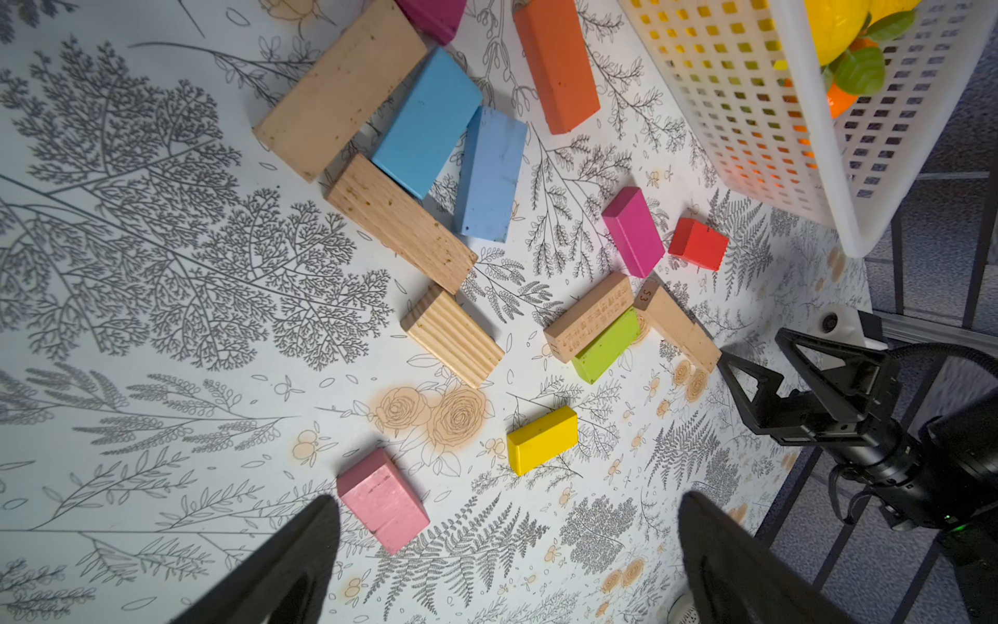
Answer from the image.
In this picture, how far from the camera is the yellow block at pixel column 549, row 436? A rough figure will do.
26 centimetres.

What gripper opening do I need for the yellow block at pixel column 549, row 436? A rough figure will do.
3 centimetres.

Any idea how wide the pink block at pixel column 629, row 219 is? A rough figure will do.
3 centimetres.

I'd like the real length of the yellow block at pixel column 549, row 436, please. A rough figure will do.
6 centimetres.

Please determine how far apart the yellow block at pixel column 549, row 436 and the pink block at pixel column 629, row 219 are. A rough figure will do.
16 centimetres.

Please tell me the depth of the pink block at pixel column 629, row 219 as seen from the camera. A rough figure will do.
24 centimetres.

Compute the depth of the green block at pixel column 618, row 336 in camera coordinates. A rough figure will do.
27 centimetres.

